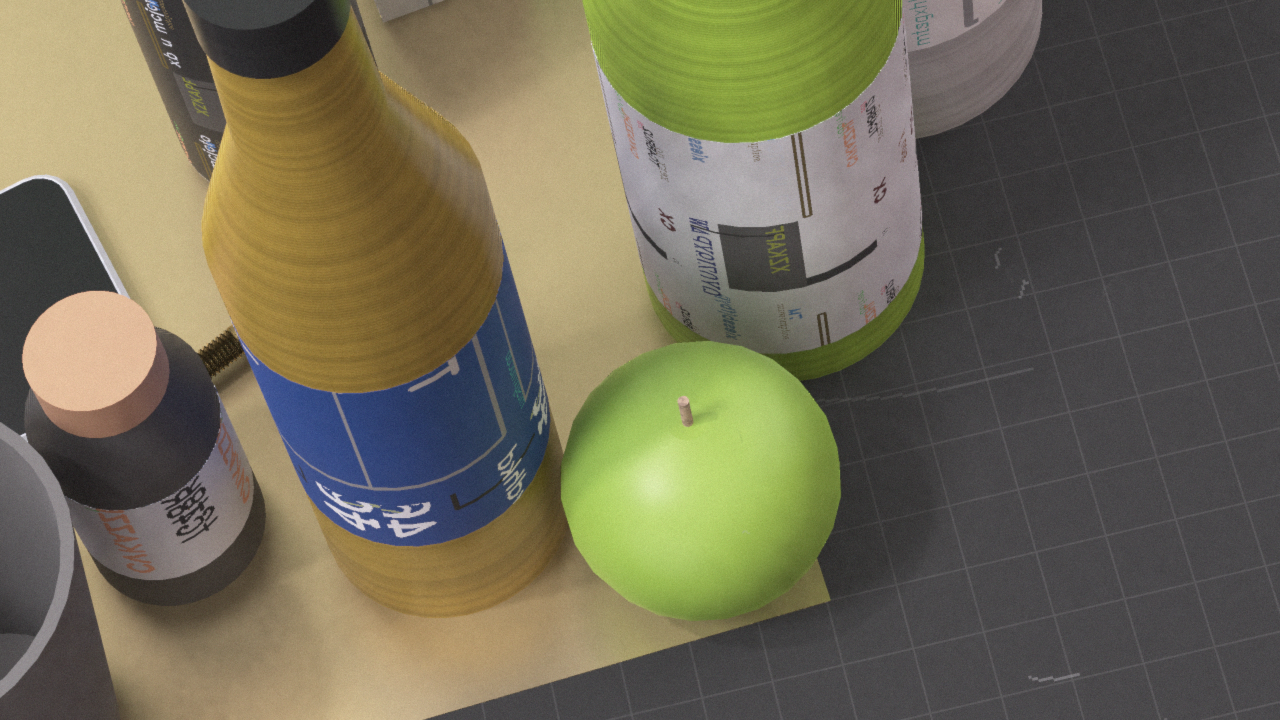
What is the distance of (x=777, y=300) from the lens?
0.871 metres

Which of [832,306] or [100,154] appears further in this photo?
[100,154]

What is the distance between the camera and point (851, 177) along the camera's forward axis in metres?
0.836

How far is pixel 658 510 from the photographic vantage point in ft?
2.740

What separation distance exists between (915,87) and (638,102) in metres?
0.123

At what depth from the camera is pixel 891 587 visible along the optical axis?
2.886 ft

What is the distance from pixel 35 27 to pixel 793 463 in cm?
26.0

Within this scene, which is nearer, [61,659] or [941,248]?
[61,659]

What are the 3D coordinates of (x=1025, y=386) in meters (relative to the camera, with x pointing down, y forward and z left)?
(0.006, 0.900, -0.092)

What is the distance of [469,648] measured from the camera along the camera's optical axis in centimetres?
88.4

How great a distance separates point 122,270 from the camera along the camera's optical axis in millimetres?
943

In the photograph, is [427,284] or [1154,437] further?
[1154,437]

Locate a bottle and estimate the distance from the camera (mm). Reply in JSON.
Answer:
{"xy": [377, 312], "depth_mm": 763}

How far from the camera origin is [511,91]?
3.133 ft

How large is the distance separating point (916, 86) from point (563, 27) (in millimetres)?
100

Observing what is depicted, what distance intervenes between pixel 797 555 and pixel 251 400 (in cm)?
15.3

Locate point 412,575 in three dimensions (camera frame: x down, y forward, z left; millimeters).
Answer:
(49, 868, 52)

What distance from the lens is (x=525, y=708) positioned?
0.875 m
